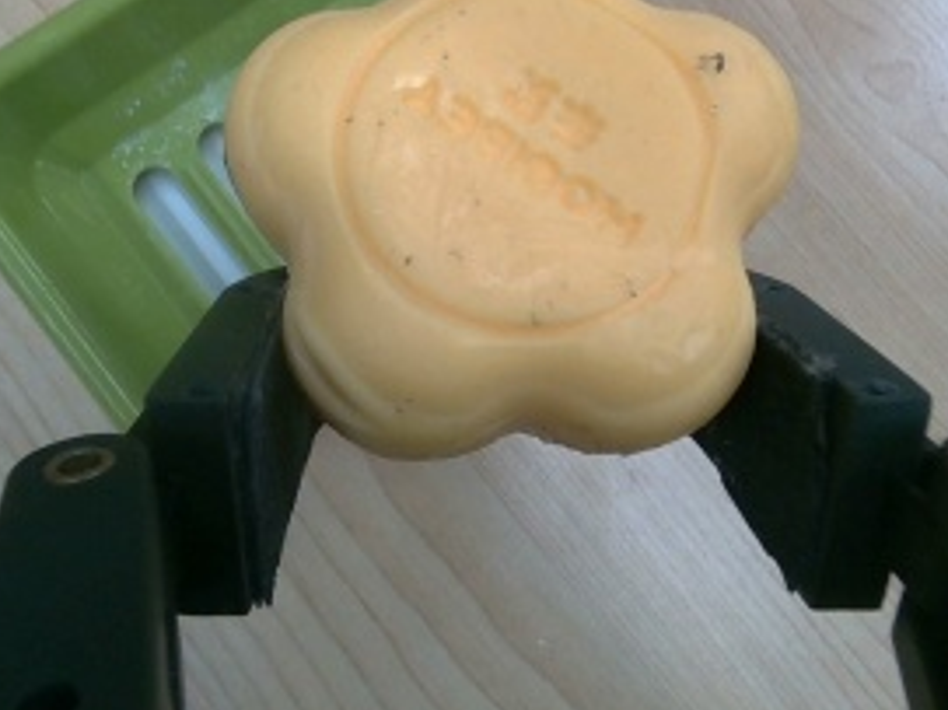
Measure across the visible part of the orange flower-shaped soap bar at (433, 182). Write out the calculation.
True size ≈ 4.9 cm
Endpoints: (240, 189), (789, 170)
Size in the image = √((789 - 240)² + (189 - 170)²) = 549 px
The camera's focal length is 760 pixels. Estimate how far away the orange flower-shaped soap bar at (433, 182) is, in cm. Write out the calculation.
Depth = focal length · true size / size in the image = 760 · 4.9 / 549 = 6.8 cm
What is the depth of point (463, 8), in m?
0.064
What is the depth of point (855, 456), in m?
0.069
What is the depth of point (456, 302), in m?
0.063
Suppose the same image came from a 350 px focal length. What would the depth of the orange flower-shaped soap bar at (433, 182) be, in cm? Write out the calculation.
Depth = focal length · true size / size in the image = 350 · 4.9 / 549 = 3.1 cm
